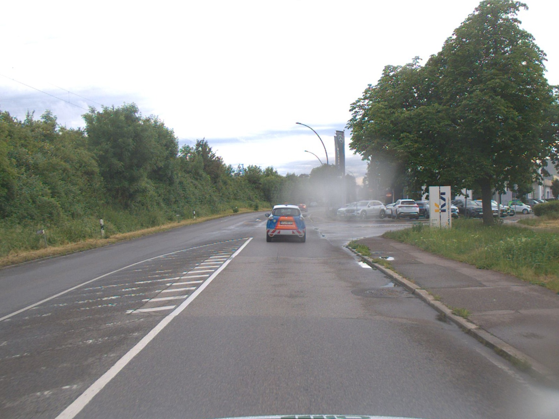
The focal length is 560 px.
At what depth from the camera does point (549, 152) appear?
25.8 meters

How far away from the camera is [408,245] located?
19599 millimetres

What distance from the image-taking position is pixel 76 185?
34195 mm

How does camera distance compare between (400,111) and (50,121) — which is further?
(50,121)

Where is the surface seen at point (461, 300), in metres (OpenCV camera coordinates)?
(2.84, 1.35, 8.74)

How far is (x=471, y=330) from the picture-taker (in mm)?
7104

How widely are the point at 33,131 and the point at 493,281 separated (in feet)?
113

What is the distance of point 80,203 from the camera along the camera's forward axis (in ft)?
108

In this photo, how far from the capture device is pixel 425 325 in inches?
288

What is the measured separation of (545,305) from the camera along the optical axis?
8.08 metres

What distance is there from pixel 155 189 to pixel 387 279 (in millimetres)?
44216

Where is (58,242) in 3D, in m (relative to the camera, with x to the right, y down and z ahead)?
(-9.70, 1.37, 25.11)

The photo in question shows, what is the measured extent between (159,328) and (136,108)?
37.5 meters

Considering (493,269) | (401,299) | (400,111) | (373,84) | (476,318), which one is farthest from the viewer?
(373,84)

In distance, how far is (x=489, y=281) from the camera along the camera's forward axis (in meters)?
10.4

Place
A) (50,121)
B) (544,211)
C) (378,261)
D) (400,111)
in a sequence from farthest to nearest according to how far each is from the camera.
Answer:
(50,121) → (544,211) → (400,111) → (378,261)

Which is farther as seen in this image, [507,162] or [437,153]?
[437,153]

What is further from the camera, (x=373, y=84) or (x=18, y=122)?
(x=18, y=122)

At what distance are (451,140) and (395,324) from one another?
65.1 feet

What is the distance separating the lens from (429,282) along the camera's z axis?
10617 mm

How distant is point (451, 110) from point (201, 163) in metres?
54.0

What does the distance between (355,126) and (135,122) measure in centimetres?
1997

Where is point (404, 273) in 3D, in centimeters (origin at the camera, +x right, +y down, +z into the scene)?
(267, 130, 1196)
